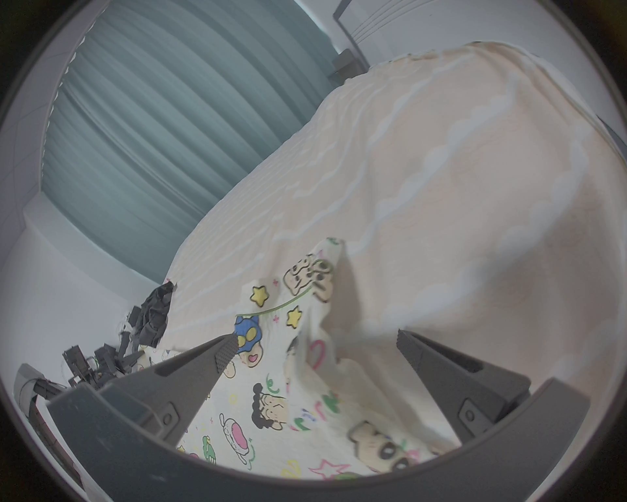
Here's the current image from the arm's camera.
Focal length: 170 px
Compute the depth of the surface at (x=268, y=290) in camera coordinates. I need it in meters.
About 0.18 meters from the camera.

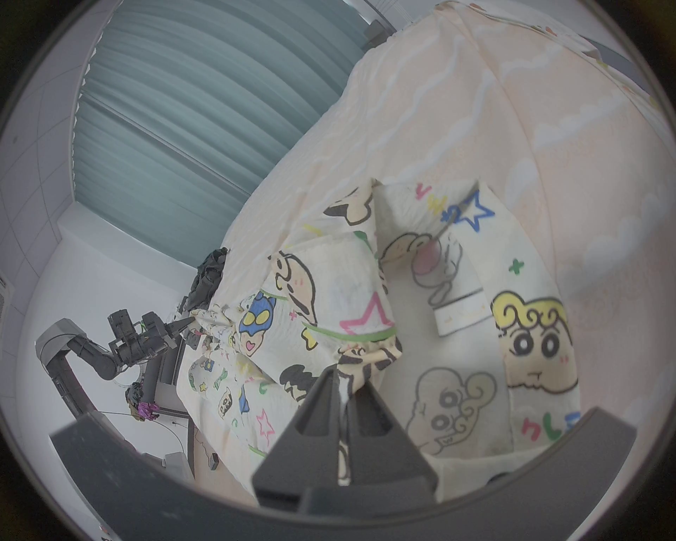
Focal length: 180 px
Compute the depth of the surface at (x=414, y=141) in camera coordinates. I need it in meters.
About 0.14 meters from the camera.

